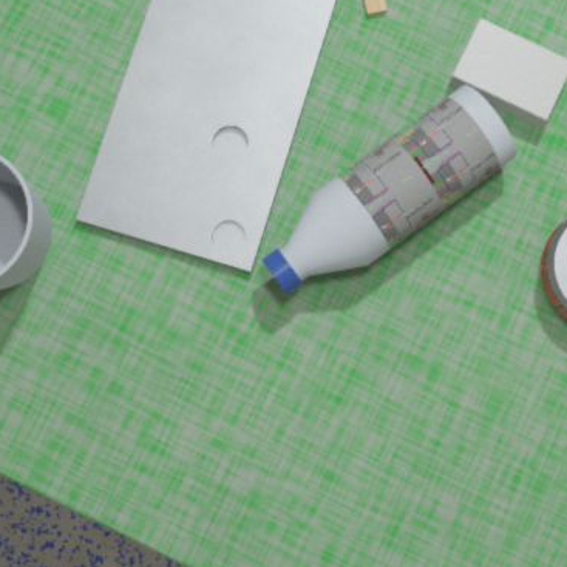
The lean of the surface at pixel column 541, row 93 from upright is 90°.
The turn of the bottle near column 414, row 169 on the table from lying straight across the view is 36°.
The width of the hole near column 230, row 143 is 26 millimeters.
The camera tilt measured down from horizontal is 84°.
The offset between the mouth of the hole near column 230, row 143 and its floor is 6 millimeters.
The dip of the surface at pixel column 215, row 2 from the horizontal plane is 0°.
